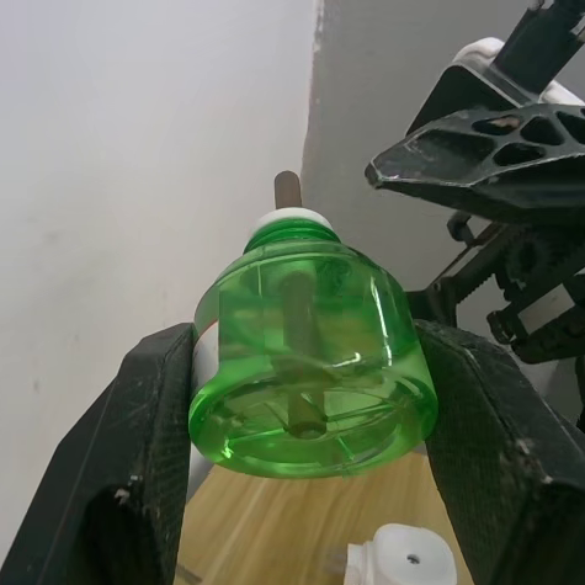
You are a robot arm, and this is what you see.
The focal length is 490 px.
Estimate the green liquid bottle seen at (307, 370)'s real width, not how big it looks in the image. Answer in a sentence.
From the image, the width of the green liquid bottle seen at (307, 370) is estimated at 3.8 cm.
